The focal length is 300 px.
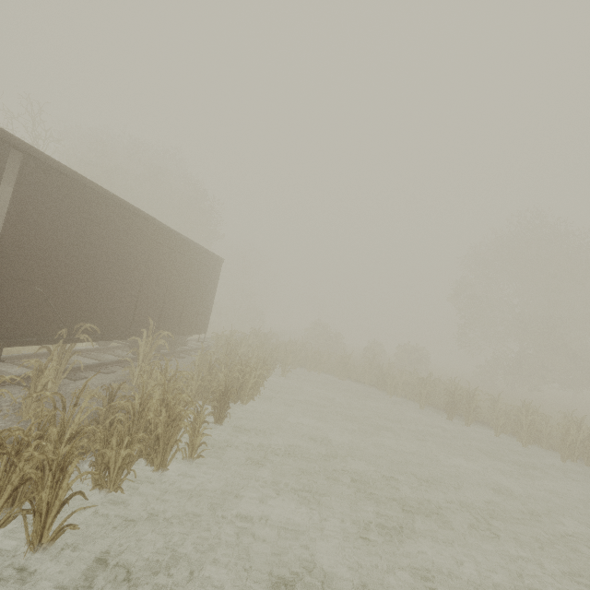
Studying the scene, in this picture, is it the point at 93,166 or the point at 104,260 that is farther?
the point at 93,166

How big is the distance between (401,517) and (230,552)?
391 centimetres

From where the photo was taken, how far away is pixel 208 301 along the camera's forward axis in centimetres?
1359

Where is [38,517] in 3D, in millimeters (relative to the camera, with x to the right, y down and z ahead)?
(-3282, 2846, 3771)

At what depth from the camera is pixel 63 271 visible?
6371 mm

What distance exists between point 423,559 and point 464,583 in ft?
2.13

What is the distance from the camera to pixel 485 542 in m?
6.20

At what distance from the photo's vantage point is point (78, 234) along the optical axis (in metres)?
6.56

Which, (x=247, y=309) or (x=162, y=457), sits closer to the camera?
(x=162, y=457)

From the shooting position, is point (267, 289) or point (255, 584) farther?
point (267, 289)

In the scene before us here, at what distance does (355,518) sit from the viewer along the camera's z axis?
20.1ft

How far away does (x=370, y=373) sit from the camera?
782 inches

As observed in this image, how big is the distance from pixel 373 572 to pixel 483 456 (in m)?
8.47

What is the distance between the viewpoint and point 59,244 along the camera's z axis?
618 cm

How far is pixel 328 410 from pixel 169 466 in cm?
773

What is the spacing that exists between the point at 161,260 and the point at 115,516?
22.7 ft

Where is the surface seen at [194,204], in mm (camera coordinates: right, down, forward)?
(-9531, -8652, 28109)

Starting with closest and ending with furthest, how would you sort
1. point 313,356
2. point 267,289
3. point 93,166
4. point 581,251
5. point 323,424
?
point 323,424
point 313,356
point 93,166
point 581,251
point 267,289

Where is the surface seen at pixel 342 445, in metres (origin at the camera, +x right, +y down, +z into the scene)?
(1.54, 4.88, 9.55)

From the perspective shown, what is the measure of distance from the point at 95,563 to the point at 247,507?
8.37 ft

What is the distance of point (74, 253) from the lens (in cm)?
654

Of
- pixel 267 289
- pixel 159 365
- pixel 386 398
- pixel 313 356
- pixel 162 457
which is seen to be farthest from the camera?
pixel 267 289
